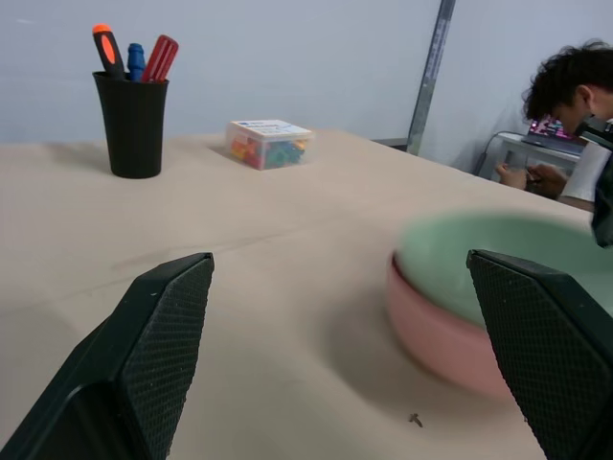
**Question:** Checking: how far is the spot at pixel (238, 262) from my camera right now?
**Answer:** 33.9cm.

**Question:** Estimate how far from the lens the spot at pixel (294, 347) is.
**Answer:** 25.0cm.

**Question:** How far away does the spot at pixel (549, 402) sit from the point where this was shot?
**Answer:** 6.8cm.

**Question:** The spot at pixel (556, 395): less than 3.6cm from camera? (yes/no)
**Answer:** No.

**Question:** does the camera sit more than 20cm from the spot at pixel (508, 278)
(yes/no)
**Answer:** No.

